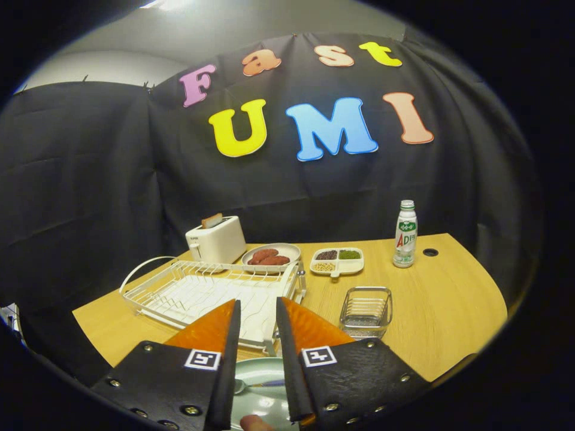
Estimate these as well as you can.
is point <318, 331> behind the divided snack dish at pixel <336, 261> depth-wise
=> Nope
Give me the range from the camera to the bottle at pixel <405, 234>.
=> Around 0.424 m
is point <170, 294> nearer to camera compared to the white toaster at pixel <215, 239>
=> Yep
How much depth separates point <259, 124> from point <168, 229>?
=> Around 0.186 m
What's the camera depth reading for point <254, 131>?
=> Around 0.792 m
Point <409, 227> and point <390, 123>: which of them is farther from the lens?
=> Point <390, 123>
